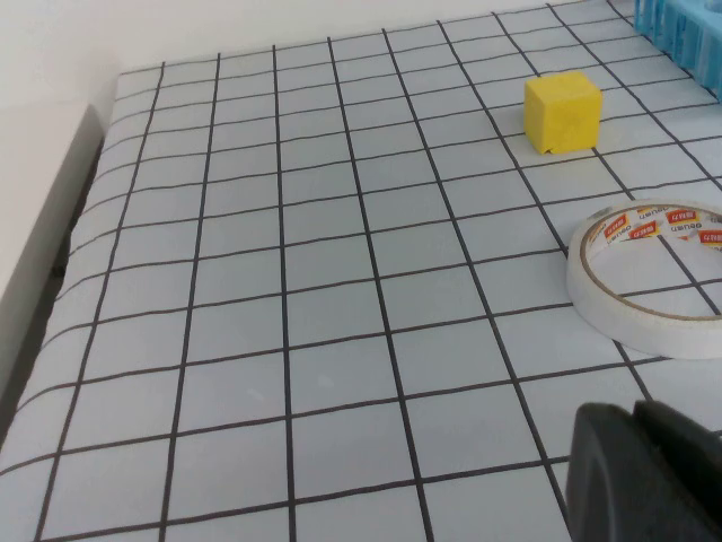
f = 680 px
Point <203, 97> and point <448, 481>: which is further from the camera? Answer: Point <203, 97>
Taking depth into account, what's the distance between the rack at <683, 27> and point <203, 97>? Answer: 37.4 centimetres
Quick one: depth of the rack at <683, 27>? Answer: 50.2 centimetres
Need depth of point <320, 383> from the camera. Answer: 31.5 centimetres
